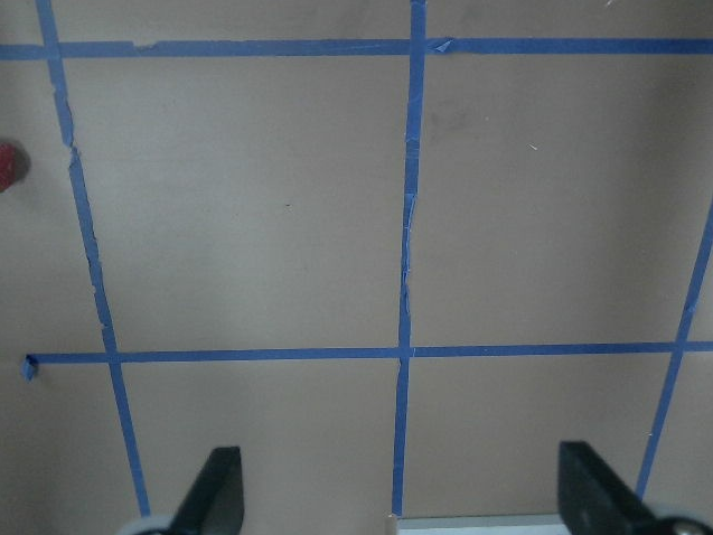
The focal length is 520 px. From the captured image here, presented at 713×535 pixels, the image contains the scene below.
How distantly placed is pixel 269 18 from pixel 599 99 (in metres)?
0.234

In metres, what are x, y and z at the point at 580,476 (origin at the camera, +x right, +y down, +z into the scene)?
(0.056, 0.052, 0.130)

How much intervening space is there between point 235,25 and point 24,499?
0.472 metres

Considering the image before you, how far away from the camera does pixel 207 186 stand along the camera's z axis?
1.251 ft

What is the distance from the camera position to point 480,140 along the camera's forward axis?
375 millimetres

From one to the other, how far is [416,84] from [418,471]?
1.136 feet

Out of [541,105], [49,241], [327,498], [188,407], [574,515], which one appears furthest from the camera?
[327,498]

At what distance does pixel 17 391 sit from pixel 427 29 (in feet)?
1.441

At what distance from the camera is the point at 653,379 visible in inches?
18.05

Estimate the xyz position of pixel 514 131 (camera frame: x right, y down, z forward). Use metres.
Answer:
(0.113, -0.098, 0.373)

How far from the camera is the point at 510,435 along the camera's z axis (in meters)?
0.478

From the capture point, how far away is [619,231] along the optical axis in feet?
1.326

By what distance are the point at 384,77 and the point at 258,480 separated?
1.227 ft

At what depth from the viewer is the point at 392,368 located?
447 millimetres

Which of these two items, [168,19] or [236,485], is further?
[168,19]

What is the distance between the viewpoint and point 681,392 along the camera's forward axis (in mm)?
464

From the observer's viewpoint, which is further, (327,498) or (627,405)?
(327,498)

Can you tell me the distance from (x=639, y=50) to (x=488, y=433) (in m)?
0.333

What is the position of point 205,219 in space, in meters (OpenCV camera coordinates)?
(-0.114, -0.036, 0.391)

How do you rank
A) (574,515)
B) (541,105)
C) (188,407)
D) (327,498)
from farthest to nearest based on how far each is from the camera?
1. (327,498)
2. (188,407)
3. (541,105)
4. (574,515)

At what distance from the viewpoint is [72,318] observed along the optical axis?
419 mm

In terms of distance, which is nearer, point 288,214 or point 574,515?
point 574,515

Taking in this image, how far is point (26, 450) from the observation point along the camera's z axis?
18.41 inches
